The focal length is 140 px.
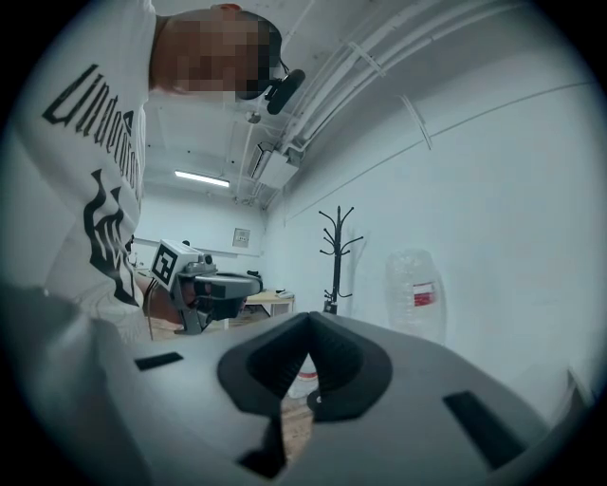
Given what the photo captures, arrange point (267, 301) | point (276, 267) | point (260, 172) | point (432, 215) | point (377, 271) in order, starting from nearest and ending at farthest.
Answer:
point (432, 215) → point (377, 271) → point (267, 301) → point (260, 172) → point (276, 267)

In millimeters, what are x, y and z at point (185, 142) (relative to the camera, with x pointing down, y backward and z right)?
(-2207, -2268, -2698)

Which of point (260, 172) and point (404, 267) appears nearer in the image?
point (404, 267)

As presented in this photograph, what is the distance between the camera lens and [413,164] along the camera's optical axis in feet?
2.76

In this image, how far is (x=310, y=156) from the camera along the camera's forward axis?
93.73 inches

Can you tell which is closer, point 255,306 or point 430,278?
point 430,278

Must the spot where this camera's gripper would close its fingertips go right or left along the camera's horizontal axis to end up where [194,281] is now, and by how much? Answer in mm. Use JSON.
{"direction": "left", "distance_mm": 166}

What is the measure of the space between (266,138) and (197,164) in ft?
7.46

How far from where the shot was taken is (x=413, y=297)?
1.786 feet

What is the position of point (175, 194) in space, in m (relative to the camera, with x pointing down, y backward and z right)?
(-1.525, -3.596, -4.217)

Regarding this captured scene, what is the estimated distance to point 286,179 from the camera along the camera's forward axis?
9.128ft

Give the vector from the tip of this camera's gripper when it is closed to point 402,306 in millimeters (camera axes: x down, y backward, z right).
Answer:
(264, -475, 479)

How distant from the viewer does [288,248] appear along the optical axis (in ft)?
8.77

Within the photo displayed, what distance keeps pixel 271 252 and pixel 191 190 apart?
3489 millimetres

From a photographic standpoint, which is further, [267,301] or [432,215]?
[267,301]

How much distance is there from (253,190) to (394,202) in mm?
3749

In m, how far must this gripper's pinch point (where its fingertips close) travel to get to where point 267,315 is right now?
3.88

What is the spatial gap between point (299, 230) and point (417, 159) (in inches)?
74.32

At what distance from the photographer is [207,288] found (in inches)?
7.45

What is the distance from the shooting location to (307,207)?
2.25 m

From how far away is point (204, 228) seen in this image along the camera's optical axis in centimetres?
398.2

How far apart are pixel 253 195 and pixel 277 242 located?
5.866 ft

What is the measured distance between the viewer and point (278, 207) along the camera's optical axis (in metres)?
3.75

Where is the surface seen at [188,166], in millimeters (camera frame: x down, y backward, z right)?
(-2015, -2976, -3173)

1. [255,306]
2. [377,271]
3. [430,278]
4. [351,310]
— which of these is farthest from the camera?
[255,306]

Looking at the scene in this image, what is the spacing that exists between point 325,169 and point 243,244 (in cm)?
366.3

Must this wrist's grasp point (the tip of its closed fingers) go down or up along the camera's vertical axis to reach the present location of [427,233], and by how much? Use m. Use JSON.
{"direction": "up", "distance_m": 0.102}
